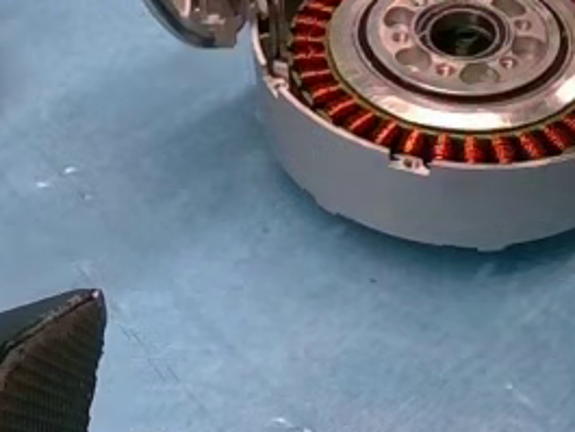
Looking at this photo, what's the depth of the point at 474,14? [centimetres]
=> It's 18.8 centimetres away.
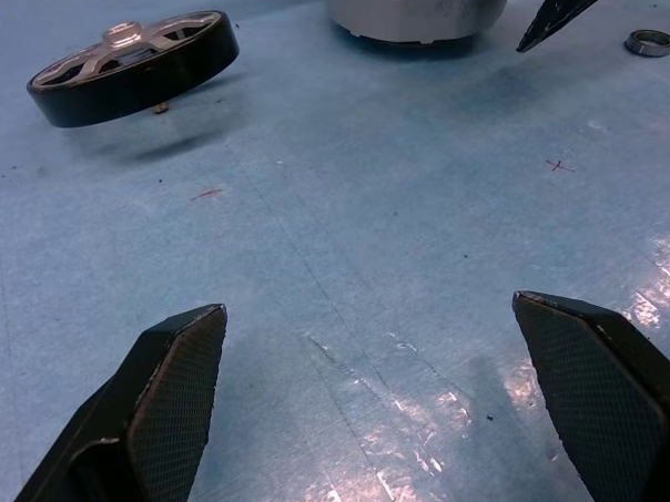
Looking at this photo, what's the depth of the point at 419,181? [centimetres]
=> It's 16.1 centimetres away.
